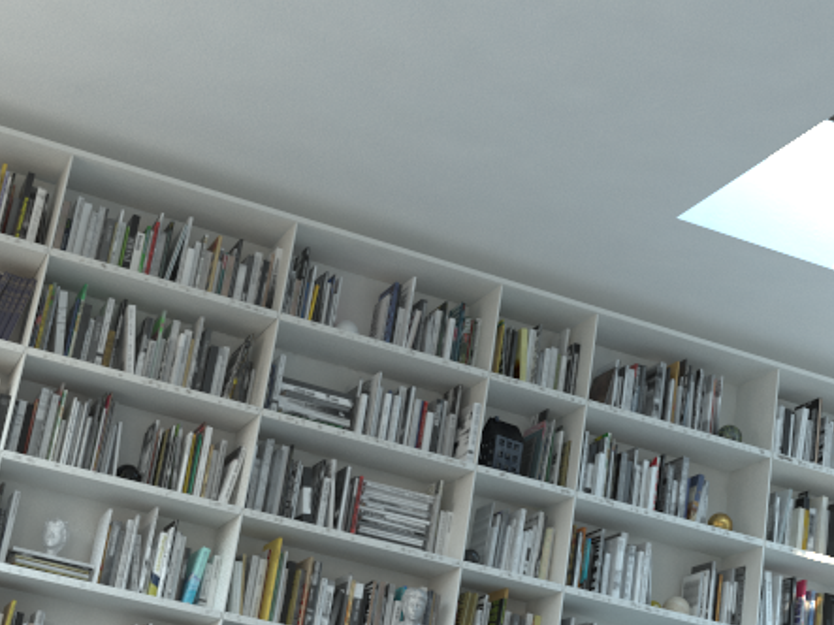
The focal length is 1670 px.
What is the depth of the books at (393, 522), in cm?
620.7
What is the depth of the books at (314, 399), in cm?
619.8
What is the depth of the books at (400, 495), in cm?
623.9
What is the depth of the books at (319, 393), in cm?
622.1
